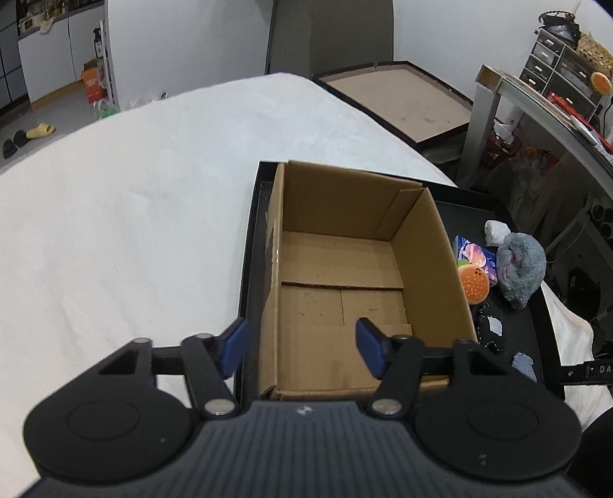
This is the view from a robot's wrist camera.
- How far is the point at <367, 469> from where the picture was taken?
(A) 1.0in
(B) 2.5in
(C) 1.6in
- (C)
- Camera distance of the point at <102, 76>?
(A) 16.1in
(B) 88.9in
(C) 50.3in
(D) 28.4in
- (C)
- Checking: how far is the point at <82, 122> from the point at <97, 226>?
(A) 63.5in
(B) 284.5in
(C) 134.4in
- (A)
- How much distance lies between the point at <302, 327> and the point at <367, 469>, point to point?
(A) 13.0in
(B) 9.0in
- (B)
